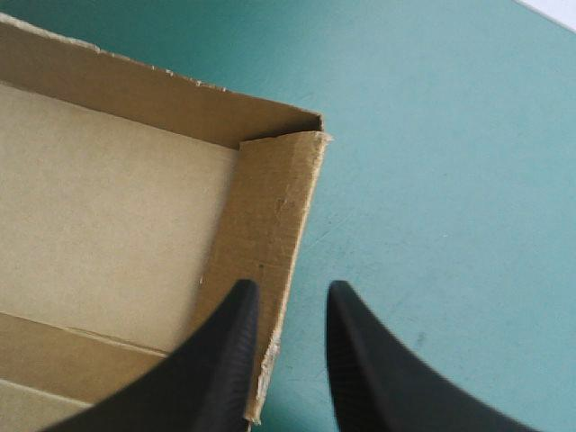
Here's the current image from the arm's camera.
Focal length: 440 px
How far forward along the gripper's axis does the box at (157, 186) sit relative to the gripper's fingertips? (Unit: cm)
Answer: 23.5
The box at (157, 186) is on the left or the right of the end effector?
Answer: left
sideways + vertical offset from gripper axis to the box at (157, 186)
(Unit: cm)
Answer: left by 10.7 / down by 4.7
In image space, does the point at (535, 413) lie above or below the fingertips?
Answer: below
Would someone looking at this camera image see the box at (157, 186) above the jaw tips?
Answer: yes
